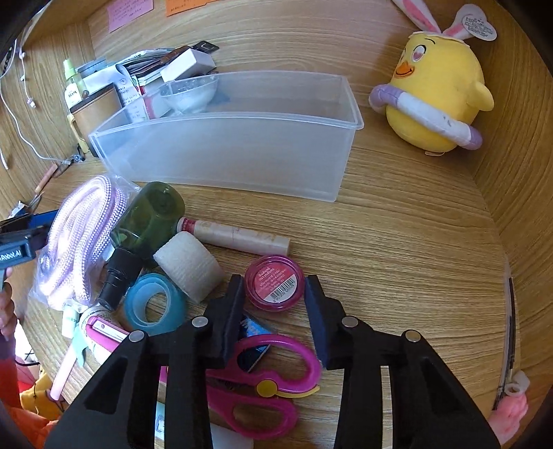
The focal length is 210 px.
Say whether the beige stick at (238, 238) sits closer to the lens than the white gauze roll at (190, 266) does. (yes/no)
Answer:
No
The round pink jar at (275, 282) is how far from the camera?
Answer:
That's 11.8 cm.
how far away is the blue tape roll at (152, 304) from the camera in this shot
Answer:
Around 12.3 cm.
